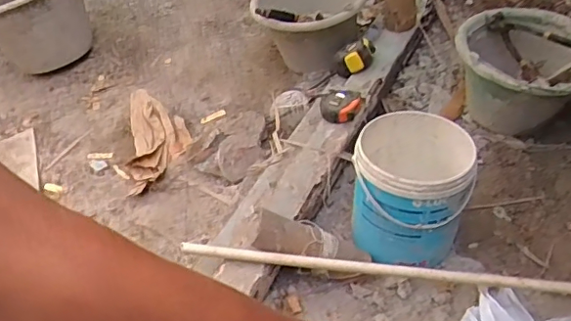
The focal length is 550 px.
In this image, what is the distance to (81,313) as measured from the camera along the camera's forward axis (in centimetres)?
15.2

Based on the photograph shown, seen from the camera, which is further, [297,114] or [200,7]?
[200,7]

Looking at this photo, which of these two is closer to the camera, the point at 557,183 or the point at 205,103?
the point at 557,183

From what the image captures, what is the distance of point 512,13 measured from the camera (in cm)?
116.0

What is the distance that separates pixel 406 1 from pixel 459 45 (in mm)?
213

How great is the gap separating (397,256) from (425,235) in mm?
61

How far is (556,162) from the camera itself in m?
1.004

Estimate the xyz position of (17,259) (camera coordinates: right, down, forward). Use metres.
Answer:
(-0.070, 0.026, 0.143)

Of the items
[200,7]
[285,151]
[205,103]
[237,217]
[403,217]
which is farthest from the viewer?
[200,7]

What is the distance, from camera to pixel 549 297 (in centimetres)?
77.4

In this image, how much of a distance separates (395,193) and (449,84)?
1.775ft

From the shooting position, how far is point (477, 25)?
3.542ft

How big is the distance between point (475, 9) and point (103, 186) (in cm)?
99.1

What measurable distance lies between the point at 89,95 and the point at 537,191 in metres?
1.000

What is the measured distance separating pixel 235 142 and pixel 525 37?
622mm

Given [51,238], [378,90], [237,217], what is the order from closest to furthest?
[51,238] < [237,217] < [378,90]

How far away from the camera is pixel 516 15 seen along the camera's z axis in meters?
1.151

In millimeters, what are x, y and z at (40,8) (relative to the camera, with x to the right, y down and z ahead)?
(-565, -351, 1272)

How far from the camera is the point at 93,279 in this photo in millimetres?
153

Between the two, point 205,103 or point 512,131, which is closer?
point 512,131

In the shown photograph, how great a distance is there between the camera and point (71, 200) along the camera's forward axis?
106.3 cm

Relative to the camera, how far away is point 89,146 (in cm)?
116.8

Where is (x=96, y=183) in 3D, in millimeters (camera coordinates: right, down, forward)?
(-372, 45, 1083)
